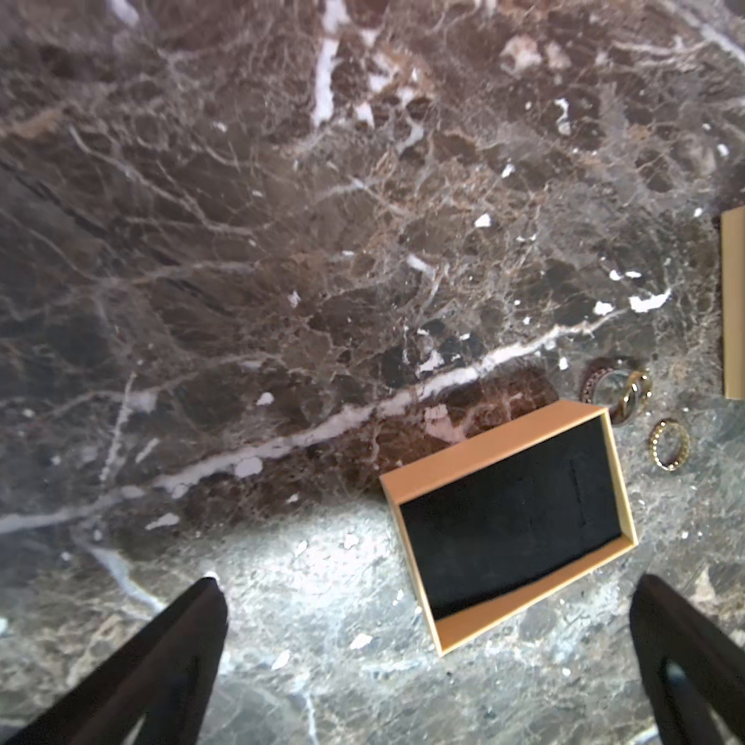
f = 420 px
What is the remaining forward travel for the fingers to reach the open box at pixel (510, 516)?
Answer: 3.8 cm.
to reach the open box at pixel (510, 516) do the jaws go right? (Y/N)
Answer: Y.
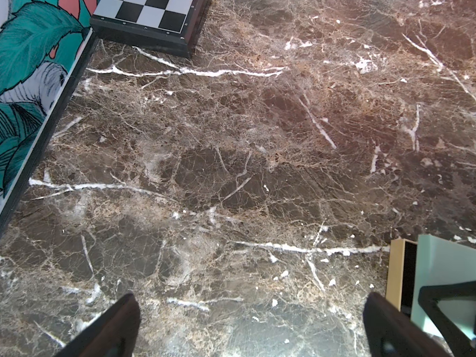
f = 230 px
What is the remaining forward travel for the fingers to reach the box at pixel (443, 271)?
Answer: 8.9 cm.
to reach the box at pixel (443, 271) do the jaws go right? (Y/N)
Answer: Y.
